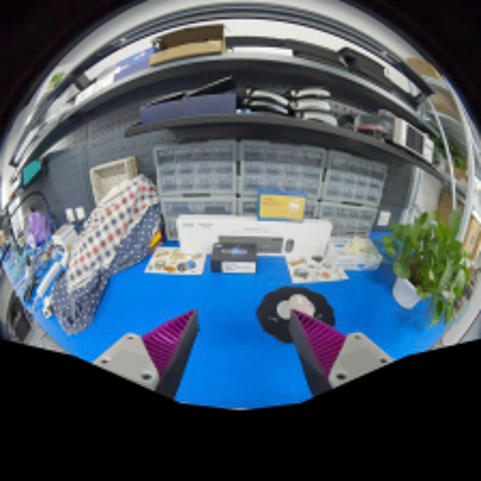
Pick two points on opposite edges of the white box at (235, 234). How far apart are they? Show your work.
True size ≈ 53.8 cm
Edge pixels: (178, 233), (329, 237)
Size in pixels = √((329 - 178)² + (237 - 233)²) = 151 px
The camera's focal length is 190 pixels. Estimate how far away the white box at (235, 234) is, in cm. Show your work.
Distance = focal length × true size / size in pixels = 190 × 53.8 / 151 = 67.7 cm
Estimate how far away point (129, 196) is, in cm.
58.8
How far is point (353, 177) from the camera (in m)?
0.56
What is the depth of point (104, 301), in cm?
45.5
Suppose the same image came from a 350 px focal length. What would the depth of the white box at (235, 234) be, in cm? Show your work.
Distance = focal length × true size / size in pixels = 350 × 53.8 / 151 = 124.7 cm
